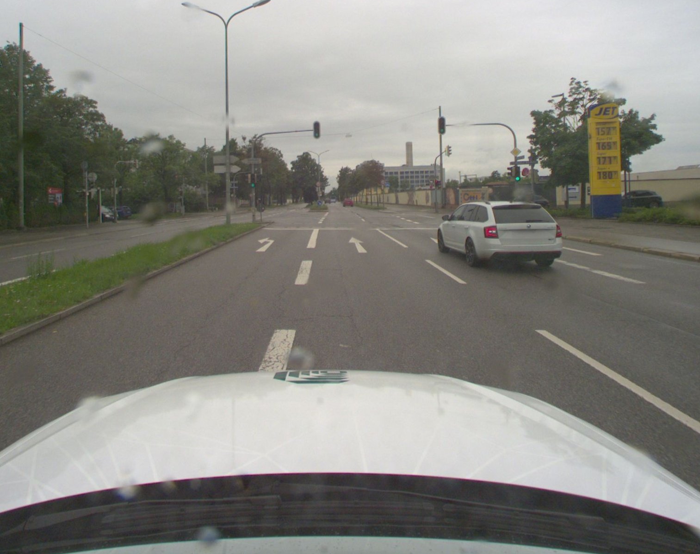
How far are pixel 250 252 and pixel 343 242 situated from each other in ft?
13.5

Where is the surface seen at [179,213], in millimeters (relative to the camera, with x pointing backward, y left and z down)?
(-56312, 22500, -8019)

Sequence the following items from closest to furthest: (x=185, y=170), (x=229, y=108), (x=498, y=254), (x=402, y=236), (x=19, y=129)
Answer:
1. (x=498, y=254)
2. (x=402, y=236)
3. (x=229, y=108)
4. (x=19, y=129)
5. (x=185, y=170)

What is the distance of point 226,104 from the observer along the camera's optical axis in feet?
62.7

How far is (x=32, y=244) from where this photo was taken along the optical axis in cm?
1924

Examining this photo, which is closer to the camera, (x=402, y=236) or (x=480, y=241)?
(x=480, y=241)

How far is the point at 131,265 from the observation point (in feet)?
28.1

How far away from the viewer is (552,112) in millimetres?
28292

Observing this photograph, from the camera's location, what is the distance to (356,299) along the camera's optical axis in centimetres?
683

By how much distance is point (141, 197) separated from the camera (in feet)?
209

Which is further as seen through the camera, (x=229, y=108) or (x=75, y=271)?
(x=229, y=108)

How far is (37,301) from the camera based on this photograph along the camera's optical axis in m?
5.68

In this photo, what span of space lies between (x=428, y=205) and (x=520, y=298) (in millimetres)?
53657

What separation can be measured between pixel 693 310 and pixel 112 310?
7849mm

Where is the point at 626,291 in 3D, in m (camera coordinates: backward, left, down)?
(-7.86, -4.38, 0.17)

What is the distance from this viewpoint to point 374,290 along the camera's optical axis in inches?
304

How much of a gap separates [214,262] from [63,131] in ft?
79.8

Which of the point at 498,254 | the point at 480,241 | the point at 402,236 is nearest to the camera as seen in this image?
the point at 498,254

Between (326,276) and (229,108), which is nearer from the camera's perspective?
(326,276)

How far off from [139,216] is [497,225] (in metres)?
53.0

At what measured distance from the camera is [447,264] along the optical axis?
34.9 ft

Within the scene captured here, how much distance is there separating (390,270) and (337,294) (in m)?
2.78

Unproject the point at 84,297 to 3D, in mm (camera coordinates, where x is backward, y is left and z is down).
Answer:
(-6322, 3892, 309)
